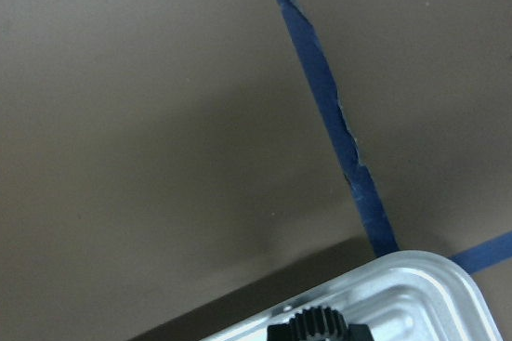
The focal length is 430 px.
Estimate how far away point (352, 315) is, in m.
0.179
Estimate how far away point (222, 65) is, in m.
0.181
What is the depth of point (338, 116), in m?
0.182
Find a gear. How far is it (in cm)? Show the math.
Pixel: (318, 329)
Edges: (292, 339), (347, 335)
Span in the image = √((347 − 292)² + (339 − 335)²) = 55 px
Actual span ≈ 1.9 cm
Distance = focal length × actual span / span in the image = 430 × 1.9 / 55 = 14.9 cm
